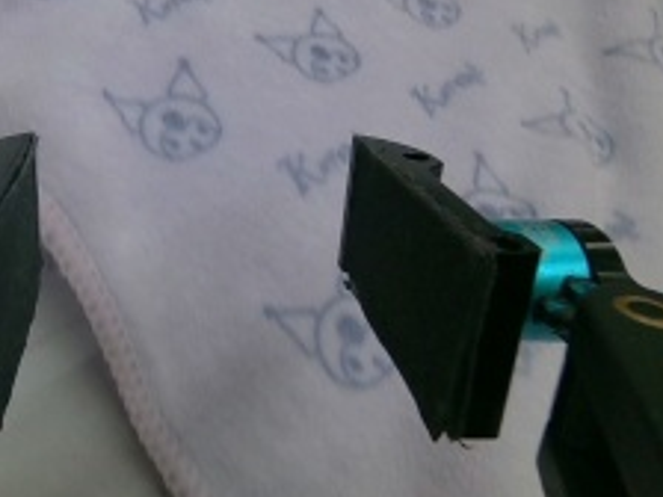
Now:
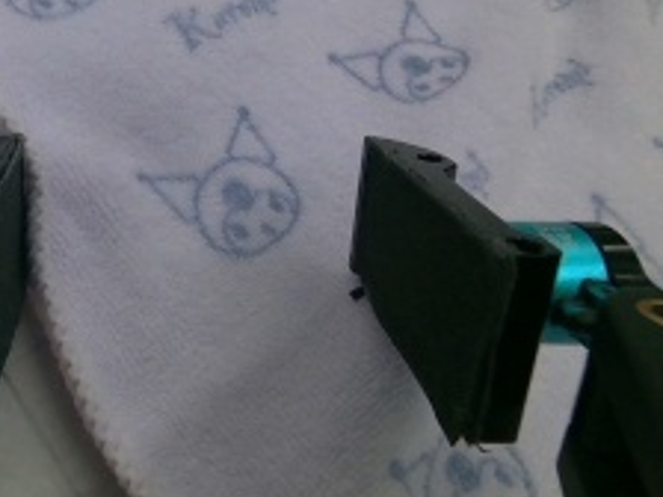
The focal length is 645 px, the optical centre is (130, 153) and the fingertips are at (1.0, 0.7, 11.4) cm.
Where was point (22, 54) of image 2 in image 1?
[160, 192]
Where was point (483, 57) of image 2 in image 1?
[546, 208]
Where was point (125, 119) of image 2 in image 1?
[253, 254]
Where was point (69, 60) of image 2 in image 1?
[200, 199]
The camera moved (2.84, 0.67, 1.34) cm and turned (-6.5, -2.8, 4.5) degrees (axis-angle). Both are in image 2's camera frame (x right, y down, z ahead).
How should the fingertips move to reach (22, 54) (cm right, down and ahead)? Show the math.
Same point in image 1: (160, 192)
Lens distortion: small
Without the rotation = (160, 192) rotated by (6.5, 2.8, -4.5) degrees = (192, 115)
Shift in x = 192 − 22 = 170 px
Pixels from centre = 192 − 130 = 62 px
Depth = (focal length × move right − pixels from centre × move ahead) ÷ shift = (645 × 2.84 − 62 × 1.34) ÷ 170 = (1831.8 − 83.08) ÷ 170 = 1748.72 ÷ 170 = 10.3 cm
Right of the camera = (x − centre x) × depth ÷ focal length = (22 − 130) × 10.3 ÷ 645 = -1.7 cm
Down from the camera = (y − centre y) × depth ÷ focal length = (54 − 153) × 10.3 ÷ 645 = -1.6 cm
From the fingertips = (right, down, depth) − fingertips = (-1.7, -1.6, 10.3) − (1.0, 0.7, 11.4) = (-2.7, -2.3, -1.1) cm
Would closing now pinch that exact spot? no
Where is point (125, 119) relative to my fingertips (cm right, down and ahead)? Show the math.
Same point in image 1: (253, 254)
Lens distortion: small
Without the rotation = (253, 254) rotated by (6.5, 2.8, -4.5) degrees = (289, 170)
Shift in x = 289 − 125 = 164 px
Pixels from centre = 289 − 130 = 159 px
Depth = (focal length × move right − pixels from centre × move ahead) ÷ shift = (645 × 2.84 − 159 × 1.34) ÷ 164 = (1831.8 − 213.06) ÷ 164 = 1618.74 ÷ 164 = 9.9 cm
Right of the camera = (x − centre x) × depth ÷ focal length = (125 − 130) × 9.9 ÷ 645 = -0.1 cm
Down from the camera = (y − centre y) × depth ÷ focal length = (119 − 153) × 9.9 ÷ 645 = -0.5 cm
From the fingertips = (right, down, depth) − fingertips = (-0.1, -0.5, 9.9) − (1.0, 0.7, 11.4) = (-1.1, -1.2, -1.5) cm
Would closing now pinch that exact spot? maybe
